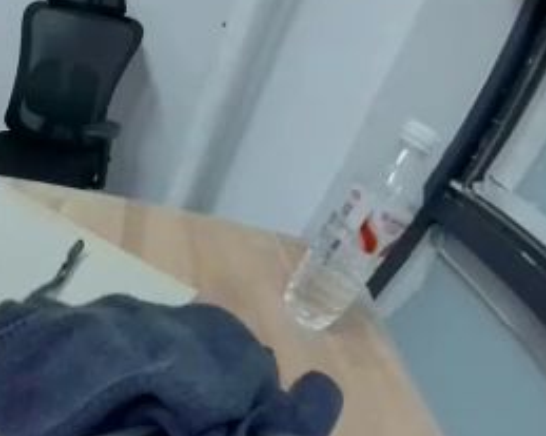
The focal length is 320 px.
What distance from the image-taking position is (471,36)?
0.631 meters

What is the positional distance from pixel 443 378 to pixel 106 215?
80.2cm

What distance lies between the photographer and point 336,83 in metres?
0.814

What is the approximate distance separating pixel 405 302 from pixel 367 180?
2.227ft

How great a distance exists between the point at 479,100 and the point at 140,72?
1.391 meters

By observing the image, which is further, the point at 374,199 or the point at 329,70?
the point at 329,70

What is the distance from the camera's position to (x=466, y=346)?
26.29 inches

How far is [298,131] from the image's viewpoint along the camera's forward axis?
0.949 m

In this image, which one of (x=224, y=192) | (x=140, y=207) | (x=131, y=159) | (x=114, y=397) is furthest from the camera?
(x=131, y=159)

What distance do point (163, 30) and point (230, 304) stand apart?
1512mm

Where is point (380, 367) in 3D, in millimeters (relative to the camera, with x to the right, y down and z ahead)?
(129, 166, 340)

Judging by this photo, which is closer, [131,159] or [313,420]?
[313,420]

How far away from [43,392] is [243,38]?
1205 mm

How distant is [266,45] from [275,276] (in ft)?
3.773

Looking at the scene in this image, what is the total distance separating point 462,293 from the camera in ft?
2.367

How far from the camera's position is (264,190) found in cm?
105.5

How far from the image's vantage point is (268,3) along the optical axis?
1099 millimetres

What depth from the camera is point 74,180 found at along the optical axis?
3.244 feet

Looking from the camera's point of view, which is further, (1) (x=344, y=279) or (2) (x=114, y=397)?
(1) (x=344, y=279)

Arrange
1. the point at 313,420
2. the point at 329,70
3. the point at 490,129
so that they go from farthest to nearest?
the point at 329,70
the point at 490,129
the point at 313,420

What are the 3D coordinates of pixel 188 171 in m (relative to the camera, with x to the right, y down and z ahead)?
(-0.334, -0.193, 1.267)

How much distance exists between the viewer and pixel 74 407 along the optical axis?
0.085 meters

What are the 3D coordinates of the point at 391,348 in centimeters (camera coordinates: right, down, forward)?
(15.6, 16.1, 38.5)
